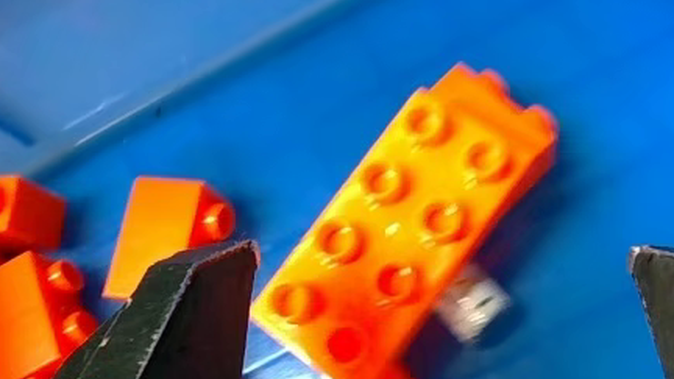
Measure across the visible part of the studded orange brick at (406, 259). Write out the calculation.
True size ≈ 7.1 cm
Opposite edges: (322, 371), (524, 106)
Size in the image = √((524 - 322)² + (371 - 106)²) = 333 px
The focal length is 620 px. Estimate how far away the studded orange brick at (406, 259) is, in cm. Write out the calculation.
Depth = focal length × true size / size in the image = 620 × 7.1 / 333 = 13.2 cm
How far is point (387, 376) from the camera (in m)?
0.121
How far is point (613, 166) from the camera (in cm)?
14.5
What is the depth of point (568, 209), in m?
0.143
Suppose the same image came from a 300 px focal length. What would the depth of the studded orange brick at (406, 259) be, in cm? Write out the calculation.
Depth = focal length × true size / size in the image = 300 × 7.1 / 333 = 6.4 cm
